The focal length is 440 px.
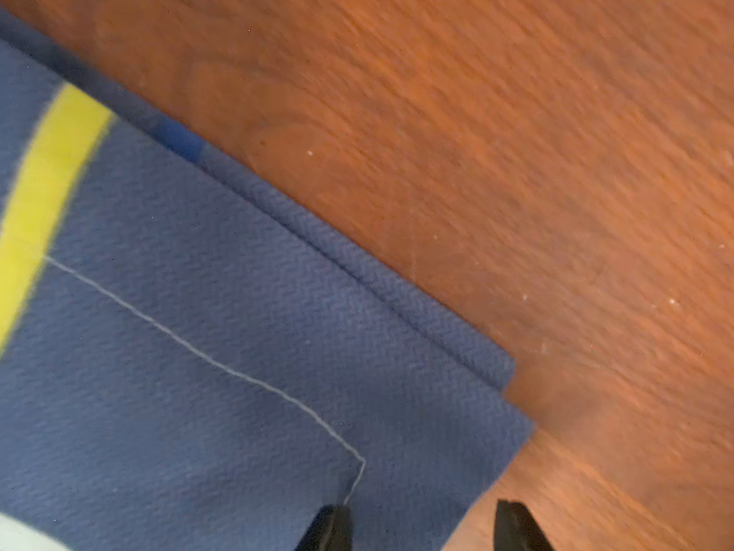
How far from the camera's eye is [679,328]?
0.10m

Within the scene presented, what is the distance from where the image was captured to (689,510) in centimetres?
10.3

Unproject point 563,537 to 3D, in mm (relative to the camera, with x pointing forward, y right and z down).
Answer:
(108, 52, 64)

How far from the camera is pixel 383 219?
0.327ft

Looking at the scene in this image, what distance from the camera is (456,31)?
91 mm

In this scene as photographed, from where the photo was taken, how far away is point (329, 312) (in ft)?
0.34

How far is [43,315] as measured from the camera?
10.7 cm

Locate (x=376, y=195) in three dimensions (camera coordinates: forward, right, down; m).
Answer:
(0.099, 0.003, -0.017)

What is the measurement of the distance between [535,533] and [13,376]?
4.53 inches

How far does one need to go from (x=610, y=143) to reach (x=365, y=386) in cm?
7.7

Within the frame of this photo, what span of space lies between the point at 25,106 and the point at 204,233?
40 millimetres

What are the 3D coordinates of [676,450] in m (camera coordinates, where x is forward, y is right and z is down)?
(0.101, 0.079, 0.042)

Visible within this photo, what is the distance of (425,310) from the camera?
0.10 metres

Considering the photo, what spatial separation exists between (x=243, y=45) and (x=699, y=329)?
119mm

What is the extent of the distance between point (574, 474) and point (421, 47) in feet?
0.33

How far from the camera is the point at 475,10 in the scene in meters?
0.09

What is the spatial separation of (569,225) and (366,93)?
0.05m

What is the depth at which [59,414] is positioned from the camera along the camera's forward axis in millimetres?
111
